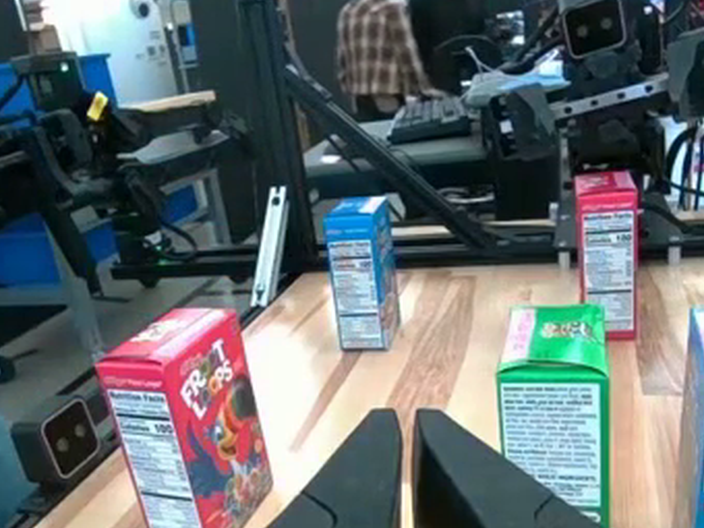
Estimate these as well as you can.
the red box at (177, 384) left/right of gripper:
left
the green box at (553, 392) lateral side vs the fingertips:
right
remaining TCP advance to the blue cereal box at (361, 251):
0.44 meters
the red box at (177, 384) offset from the gripper tips along pointing direction:
0.20 meters
